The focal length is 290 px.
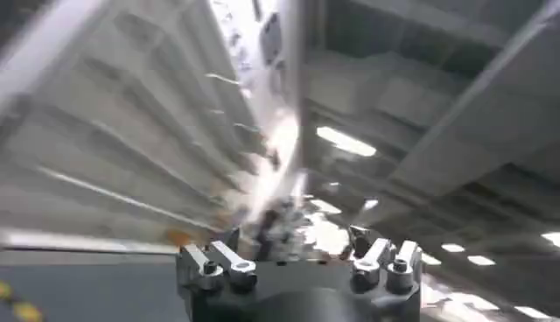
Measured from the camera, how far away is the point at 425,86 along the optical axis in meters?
4.589

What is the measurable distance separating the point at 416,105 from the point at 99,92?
492.0cm

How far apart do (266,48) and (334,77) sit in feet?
6.917

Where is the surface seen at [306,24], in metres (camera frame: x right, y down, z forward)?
(0.358, -2.180, 4.443)

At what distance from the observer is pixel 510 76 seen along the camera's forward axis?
2837mm

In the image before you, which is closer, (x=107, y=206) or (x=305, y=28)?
(x=107, y=206)

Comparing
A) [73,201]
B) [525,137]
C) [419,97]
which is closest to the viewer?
[73,201]

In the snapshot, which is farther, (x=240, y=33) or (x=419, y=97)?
(x=419, y=97)

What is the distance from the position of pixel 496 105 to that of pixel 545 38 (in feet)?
3.445

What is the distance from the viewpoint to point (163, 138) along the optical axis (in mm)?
2309

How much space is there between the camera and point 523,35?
2.576 metres

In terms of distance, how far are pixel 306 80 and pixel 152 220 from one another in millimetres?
4228

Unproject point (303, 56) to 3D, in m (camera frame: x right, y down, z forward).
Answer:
(0.346, -1.926, 5.060)

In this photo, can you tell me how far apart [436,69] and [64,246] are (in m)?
4.761

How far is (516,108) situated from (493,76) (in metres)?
0.545

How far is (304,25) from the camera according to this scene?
14.382 feet

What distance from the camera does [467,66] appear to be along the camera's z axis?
159.68 inches

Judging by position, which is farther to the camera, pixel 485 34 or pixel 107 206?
pixel 485 34

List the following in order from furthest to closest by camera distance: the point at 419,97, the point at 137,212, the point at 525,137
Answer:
the point at 419,97 > the point at 525,137 > the point at 137,212

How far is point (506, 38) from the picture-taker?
3.188 m

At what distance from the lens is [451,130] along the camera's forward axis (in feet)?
13.818

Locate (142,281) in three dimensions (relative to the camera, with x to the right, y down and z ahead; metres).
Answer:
(-1.007, 0.815, 2.049)

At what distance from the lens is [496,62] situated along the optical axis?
118.60 inches
